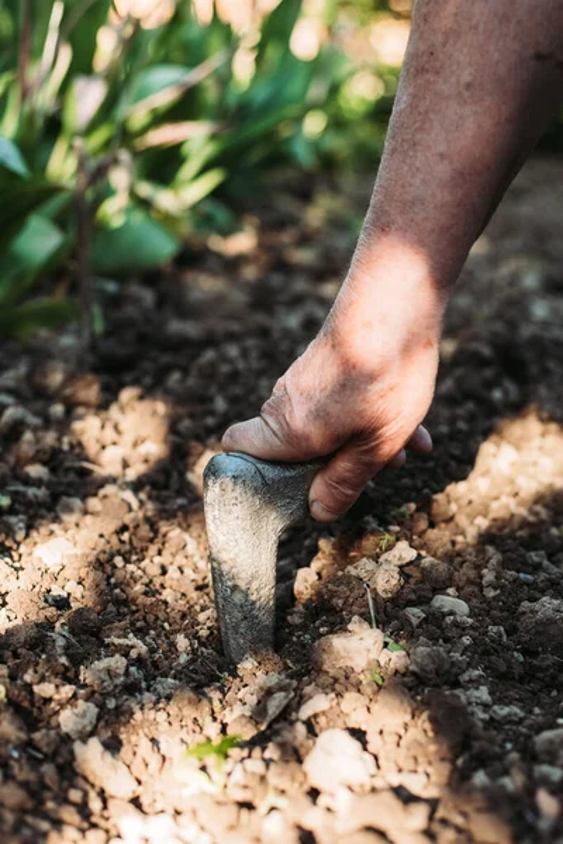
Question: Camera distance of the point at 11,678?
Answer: About 35.2 in.

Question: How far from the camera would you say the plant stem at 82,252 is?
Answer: The camera is 51.4 in from the plant stem at 82,252.

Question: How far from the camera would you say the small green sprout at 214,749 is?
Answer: Maybe 34.0 in.

